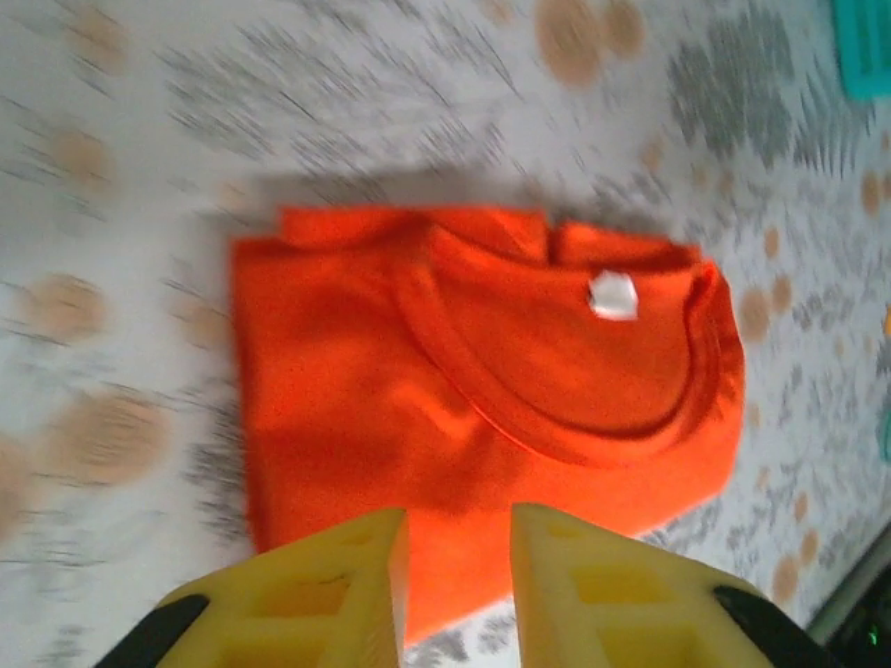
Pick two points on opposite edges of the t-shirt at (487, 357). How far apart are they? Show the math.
Real size ≈ 14.2 cm
Endpoints: (487, 208), (487, 606)
Apparent size = 606 - 208 = 398 px
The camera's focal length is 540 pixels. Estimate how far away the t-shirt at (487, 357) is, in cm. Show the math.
Distance from the camera = focal length · real size / apparent size = 540 · 14.2 / 398 = 19.3 cm
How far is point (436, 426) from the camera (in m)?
0.179
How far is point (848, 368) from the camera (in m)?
0.447
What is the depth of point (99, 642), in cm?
15.9
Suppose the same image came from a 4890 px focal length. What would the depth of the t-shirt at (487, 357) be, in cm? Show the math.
Distance from the camera = focal length · real size / apparent size = 4890 · 14.2 / 398 = 174.5 cm
